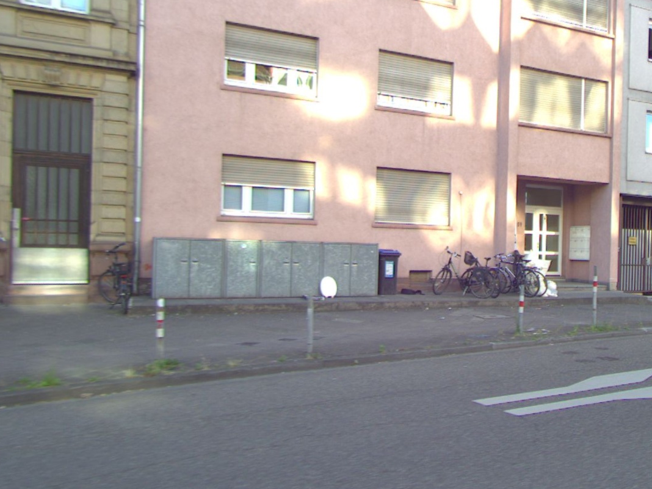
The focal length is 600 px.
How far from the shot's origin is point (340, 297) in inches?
515

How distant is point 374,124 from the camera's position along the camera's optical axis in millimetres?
15238

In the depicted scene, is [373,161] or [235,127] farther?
[373,161]

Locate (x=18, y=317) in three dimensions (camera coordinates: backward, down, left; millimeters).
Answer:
(-10750, 1147, 4901)

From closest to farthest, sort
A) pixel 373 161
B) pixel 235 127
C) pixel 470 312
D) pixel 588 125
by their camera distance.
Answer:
pixel 470 312 → pixel 235 127 → pixel 373 161 → pixel 588 125

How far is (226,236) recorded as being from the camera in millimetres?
13342

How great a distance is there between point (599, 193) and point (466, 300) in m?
6.57

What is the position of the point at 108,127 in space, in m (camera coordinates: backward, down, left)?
(-13.33, -2.31, 4.38)

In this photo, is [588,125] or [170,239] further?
[588,125]

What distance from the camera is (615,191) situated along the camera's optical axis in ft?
56.2

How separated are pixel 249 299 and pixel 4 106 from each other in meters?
5.93

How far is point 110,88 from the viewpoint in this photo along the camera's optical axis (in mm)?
13308

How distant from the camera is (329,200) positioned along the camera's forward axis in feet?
48.9

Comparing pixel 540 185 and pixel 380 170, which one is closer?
pixel 380 170

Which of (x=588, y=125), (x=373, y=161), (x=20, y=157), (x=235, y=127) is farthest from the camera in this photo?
(x=588, y=125)

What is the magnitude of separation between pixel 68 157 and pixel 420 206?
808cm

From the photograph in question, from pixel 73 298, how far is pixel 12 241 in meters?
1.69

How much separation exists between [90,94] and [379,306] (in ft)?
23.9

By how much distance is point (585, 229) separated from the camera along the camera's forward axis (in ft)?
58.7

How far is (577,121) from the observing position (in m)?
16.8

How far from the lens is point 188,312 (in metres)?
11.9

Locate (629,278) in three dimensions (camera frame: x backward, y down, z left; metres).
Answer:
(-18.53, 1.06, -10.00)

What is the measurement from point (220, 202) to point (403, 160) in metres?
4.66
